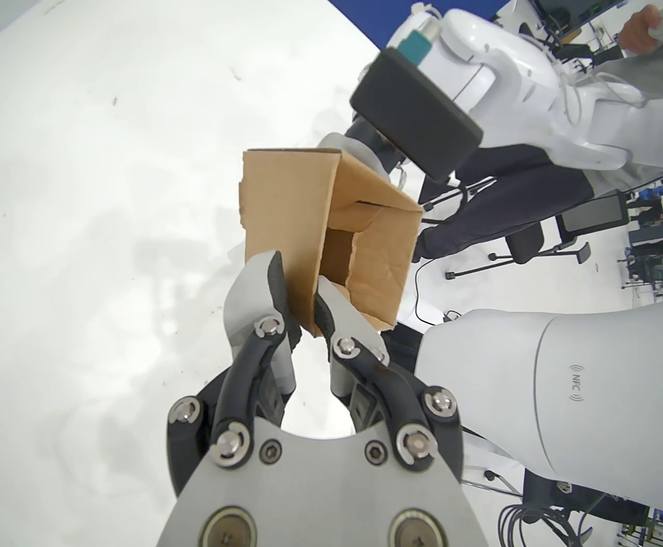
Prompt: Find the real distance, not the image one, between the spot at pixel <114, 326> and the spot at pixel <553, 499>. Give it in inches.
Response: A string stretched from the spot at pixel <114, 326> to the spot at pixel <553, 499> would measure 73.1 in.

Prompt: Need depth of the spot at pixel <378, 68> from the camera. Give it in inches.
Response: The image puts the spot at pixel <378, 68> at a depth of 4.4 in.

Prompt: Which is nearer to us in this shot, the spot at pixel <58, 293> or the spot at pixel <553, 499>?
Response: Of the two, the spot at pixel <58, 293> and the spot at pixel <553, 499>, the one nearest the camera is the spot at pixel <58, 293>.

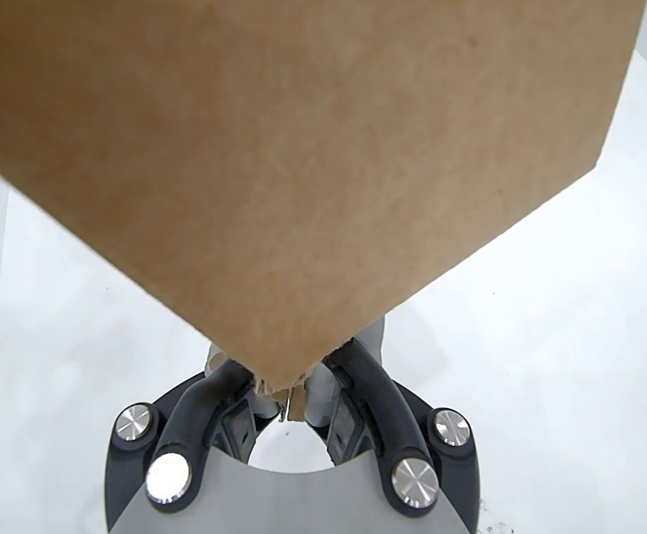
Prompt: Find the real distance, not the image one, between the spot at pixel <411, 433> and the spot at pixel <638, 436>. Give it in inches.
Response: A string stretched from the spot at pixel <411, 433> to the spot at pixel <638, 436> would measure 8.5 in.

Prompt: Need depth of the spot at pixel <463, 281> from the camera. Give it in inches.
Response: The image puts the spot at pixel <463, 281> at a depth of 9.0 in.

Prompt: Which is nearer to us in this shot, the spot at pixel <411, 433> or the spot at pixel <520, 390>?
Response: Of the two, the spot at pixel <411, 433> and the spot at pixel <520, 390>, the one nearest the camera is the spot at pixel <411, 433>.

